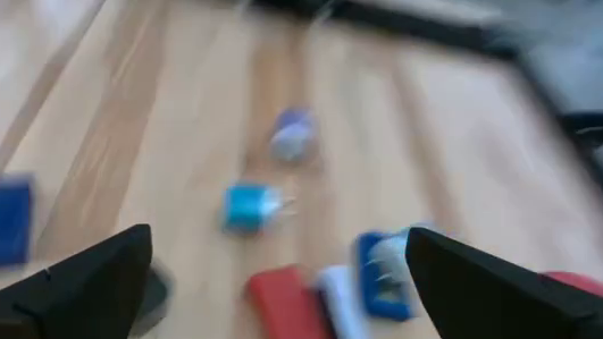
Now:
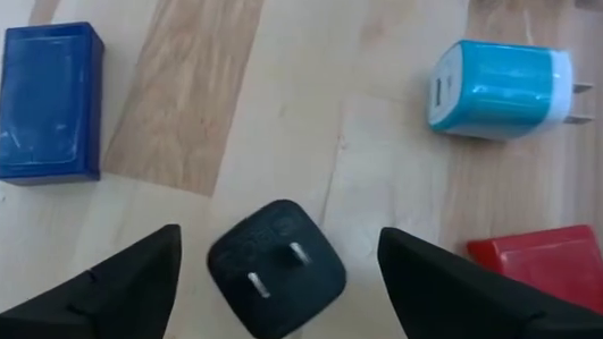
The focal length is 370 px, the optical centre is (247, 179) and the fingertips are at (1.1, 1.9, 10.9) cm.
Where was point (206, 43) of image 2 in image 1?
[98, 190]
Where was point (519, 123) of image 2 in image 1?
[255, 220]
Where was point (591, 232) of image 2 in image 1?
[295, 266]
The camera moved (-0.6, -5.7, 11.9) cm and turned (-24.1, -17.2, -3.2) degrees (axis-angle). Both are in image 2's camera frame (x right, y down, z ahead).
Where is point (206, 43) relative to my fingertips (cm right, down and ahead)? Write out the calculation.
In image 1: (98, 190)
Lens distortion: small, but there's too little parallax to triangulate reliably
Depth by eye ≈ 15.8 cm
Right of the camera = (x - centre x) × depth / focal length = (206 - 247) × 15.8 / 370 = -1.8 cm
Down from the camera = (y - centre y) × depth / focal length = (43 - 179) × 15.8 / 370 = -5.8 cm
Offset = (right, down, depth) - fingertips = (-1.8, -5.8, 15.8) - (1.1, 1.9, 10.9) = (-2.9, -7.7, 4.9) cm
If I closed now, would that point be between the fingertips? no
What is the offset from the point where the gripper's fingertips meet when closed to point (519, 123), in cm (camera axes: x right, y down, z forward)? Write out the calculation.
In image 1: (255, 220)
Lens distortion: small
Corrected for the turn = (255, 220) rotated by (24.1, 17.2, 3.2) degrees = (377, 61)
Parallax in x = 377 - 519 = -142 px
Pixels from centre = 377 - 247 = 130 px
Depth = (focal length × move right - pixels from centre × move ahead) / parallax = (370 × (-0.6) - 130 × 11.9) / (-142) = (-222 - 1547) / (-142) = -1769 / (-142) = 12.5 cm
Right of the camera = (x - centre x) × depth / focal length = (519 - 247) × 12.5 / 370 = 9.2 cm
Down from the camera = (y - centre y) × depth / focal length = (123 - 179) × 12.5 / 370 = -1.9 cm
Offset = (right, down, depth) - fingertips = (9.2, -1.9, 12.5) - (1.1, 1.9, 10.9) = (8.1, -3.8, 1.6) cm
If I closed now, would that point be between the fingertips? no
